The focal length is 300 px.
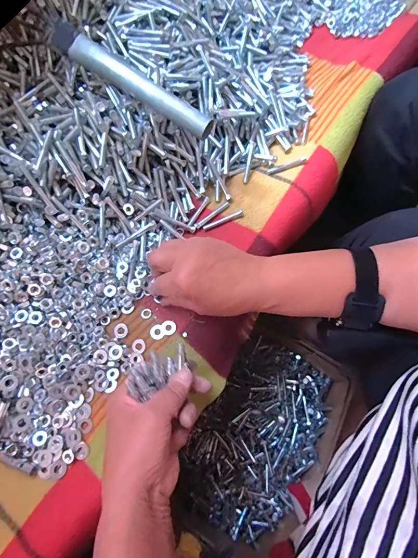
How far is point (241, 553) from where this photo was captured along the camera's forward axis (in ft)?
1.895

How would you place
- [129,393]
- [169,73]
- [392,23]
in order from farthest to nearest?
[392,23], [169,73], [129,393]

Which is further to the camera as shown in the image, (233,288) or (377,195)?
(377,195)

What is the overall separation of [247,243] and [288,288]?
0.361 feet

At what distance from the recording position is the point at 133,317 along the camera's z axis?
0.368 metres

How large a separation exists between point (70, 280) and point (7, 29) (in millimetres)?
359

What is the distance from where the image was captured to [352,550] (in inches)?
8.75

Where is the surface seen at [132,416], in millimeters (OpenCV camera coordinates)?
(-65, 116, 256)

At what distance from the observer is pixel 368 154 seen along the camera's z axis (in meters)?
0.507

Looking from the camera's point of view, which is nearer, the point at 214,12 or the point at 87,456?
the point at 87,456

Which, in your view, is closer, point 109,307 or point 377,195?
point 109,307

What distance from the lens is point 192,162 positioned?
41.1cm

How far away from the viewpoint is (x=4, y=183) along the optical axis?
1.080 feet

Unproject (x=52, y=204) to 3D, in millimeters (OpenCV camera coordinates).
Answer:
(-179, -85, 346)

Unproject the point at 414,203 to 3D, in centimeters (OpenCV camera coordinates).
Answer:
(37.0, -13.5, 54.3)

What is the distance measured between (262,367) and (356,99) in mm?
524

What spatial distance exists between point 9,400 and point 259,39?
600 millimetres

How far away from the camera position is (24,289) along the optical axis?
33.9 cm

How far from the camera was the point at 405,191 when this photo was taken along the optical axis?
20.62 inches

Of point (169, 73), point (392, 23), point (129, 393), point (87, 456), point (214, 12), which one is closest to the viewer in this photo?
point (129, 393)

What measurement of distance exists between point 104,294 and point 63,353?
82mm

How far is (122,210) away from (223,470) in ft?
1.754

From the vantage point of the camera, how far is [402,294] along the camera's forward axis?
28.2 cm
